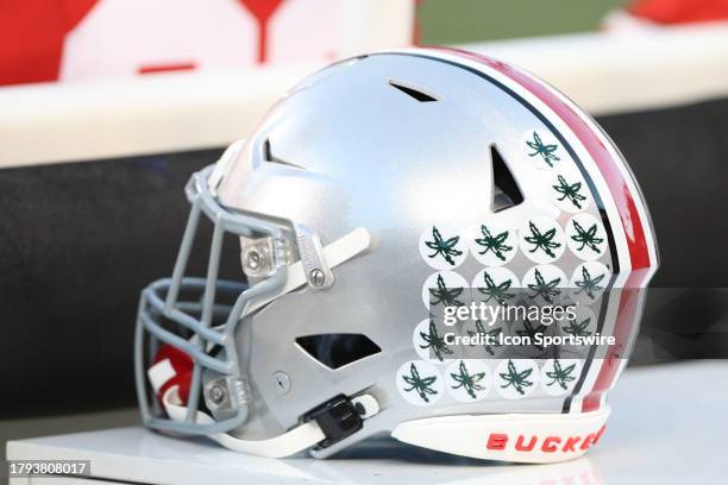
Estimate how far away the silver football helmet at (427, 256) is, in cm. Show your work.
Endpoints: (138, 301), (644, 301)
True size ≈ 30.2 cm
Size in pixels = 644 − 138 = 506 px
Focal length ≈ 5000 px
Depth = focal length × true size ÷ size in pixels = 5000 × 30.2 ÷ 506 = 298.4 cm
